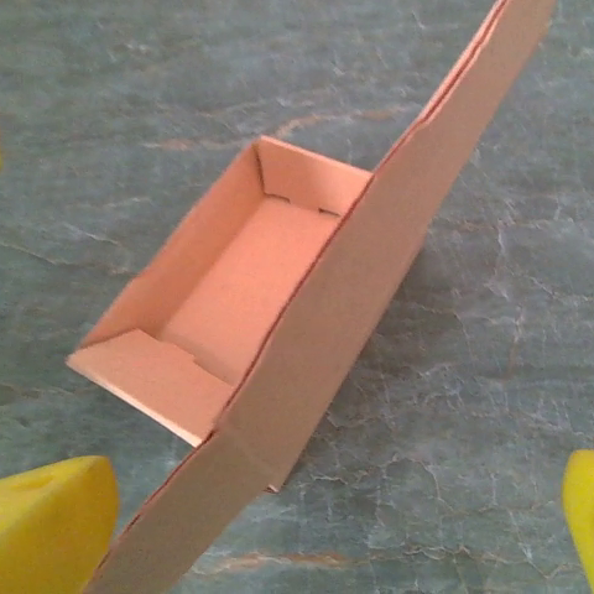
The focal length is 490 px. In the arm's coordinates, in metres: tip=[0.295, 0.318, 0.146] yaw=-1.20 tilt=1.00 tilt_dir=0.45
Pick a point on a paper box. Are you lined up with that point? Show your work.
Paper box: pixel (233, 340)
Where the gripper would land, going straight down: (373, 534)
Gap right in the image ~ -0.067 m
Gap up in the image ~ 0.089 m
Image right, in the arm's axes = (cos(yaw), sin(yaw)) = (cos(-1.20), sin(-1.20)) = (0.362, -0.932)
Image up, in the arm's axes = (-sin(yaw), cos(yaw)) = (0.932, 0.362)
Move = gap right * image right + gap up * image up = -0.067 * (0.362, -0.932) + 0.089 * (0.932, 0.362) = (0.059, 0.095) m
Target = tip + move = (0.295, 0.318) + (0.059, 0.095) = (0.354, 0.413) m
Distance to move = sqrt(0.059**2 + 0.095**2) = 0.112 m
Lined up (within 0.02 m)? 0.112 >= 0.02, so no
